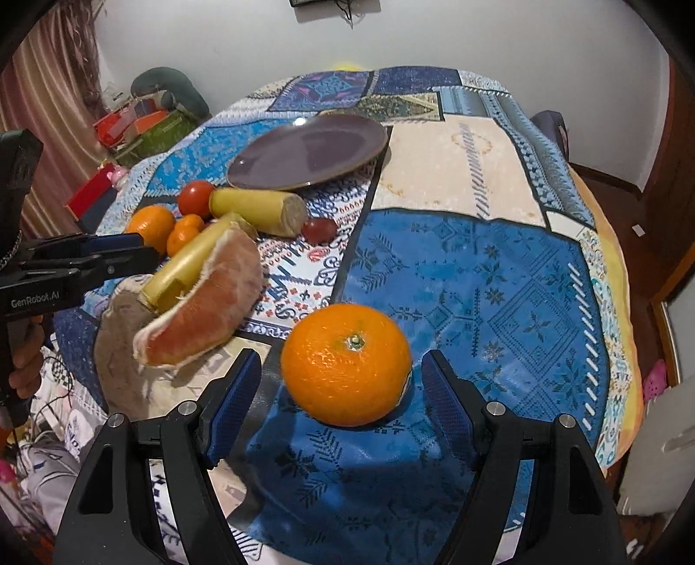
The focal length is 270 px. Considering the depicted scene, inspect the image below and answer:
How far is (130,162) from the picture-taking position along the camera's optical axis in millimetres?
1129

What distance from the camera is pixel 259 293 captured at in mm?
182

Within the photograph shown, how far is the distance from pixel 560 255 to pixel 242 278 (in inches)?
9.65

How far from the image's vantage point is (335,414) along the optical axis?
10.8 centimetres

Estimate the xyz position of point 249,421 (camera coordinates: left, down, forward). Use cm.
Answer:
(5.0, 7.4, 13.0)

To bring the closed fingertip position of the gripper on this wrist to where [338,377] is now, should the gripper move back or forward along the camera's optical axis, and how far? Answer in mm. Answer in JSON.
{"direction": "back", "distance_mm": 22}

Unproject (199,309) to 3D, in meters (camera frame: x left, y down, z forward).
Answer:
(0.082, 0.013, 0.143)

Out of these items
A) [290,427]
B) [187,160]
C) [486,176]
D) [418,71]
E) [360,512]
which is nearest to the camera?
[360,512]

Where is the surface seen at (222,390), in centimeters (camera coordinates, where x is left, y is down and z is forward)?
(3.9, 3.5, 8.0)

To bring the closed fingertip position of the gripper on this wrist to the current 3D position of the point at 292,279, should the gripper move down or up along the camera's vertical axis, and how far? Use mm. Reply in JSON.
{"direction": "up", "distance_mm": 42}

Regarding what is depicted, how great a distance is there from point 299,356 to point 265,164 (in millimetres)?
273

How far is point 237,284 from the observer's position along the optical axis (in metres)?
0.165

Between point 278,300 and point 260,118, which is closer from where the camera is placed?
point 278,300

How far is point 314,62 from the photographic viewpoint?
1.015 metres

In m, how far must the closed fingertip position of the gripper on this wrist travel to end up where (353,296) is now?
0.056

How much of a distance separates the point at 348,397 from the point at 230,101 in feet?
5.758

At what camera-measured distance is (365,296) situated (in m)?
0.175

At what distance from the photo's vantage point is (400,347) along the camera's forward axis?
11.9 cm

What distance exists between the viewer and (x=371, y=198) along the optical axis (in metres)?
0.232

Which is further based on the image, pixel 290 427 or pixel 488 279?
pixel 488 279

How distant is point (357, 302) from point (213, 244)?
11.7 centimetres

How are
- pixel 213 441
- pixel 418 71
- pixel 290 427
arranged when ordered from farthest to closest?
1. pixel 418 71
2. pixel 290 427
3. pixel 213 441

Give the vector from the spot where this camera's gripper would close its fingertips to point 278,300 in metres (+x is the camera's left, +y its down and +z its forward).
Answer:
(0.043, -0.028, 0.050)

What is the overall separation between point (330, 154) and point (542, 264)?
0.247 meters

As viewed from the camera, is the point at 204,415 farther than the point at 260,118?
No

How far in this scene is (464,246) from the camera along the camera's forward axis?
18.5 centimetres

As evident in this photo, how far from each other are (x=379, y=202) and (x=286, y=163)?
5.56 inches
